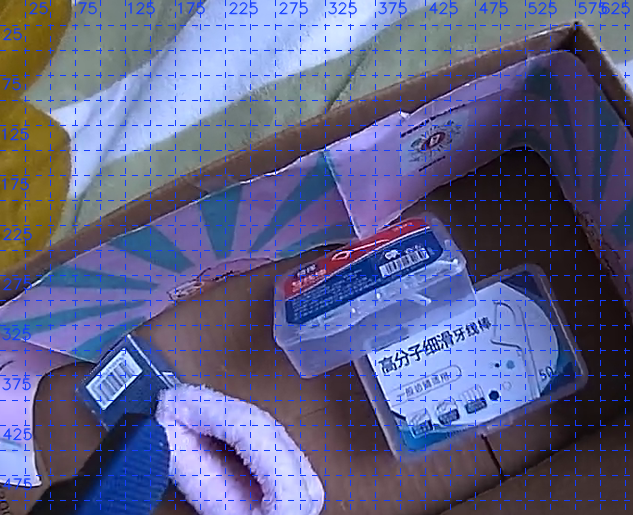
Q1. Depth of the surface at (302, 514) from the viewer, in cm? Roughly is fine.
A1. 21 centimeters, roughly.

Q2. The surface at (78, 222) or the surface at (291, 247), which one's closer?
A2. The surface at (291, 247), I think.

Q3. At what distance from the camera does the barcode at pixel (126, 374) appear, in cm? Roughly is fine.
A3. Approximately 24 centimeters.

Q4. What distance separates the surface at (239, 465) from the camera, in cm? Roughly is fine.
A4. Looks like 23 centimeters.

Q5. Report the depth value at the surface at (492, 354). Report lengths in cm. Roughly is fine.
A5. The camera is 22 centimeters from the surface at (492, 354).

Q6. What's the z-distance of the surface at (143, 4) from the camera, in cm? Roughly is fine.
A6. Close to 33 centimeters.

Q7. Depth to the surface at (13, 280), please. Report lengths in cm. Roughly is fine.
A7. 19 centimeters from the camera.

